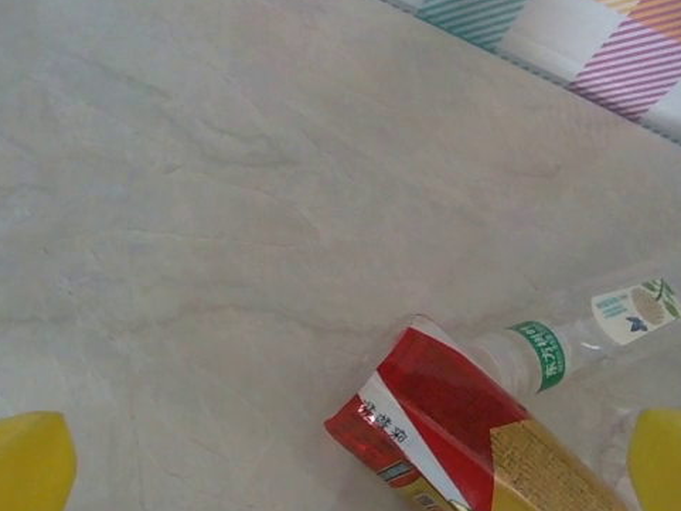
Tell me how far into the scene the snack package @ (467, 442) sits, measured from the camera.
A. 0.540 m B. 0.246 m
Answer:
B. 0.246 m
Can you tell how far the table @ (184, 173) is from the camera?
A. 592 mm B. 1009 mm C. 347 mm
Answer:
C. 347 mm
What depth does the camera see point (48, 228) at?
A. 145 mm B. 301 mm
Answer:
B. 301 mm
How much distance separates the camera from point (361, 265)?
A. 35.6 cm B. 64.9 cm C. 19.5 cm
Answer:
A. 35.6 cm
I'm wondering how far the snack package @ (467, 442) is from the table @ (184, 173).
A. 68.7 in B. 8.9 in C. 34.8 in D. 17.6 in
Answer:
B. 8.9 in
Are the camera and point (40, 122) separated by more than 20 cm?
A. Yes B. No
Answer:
A. Yes
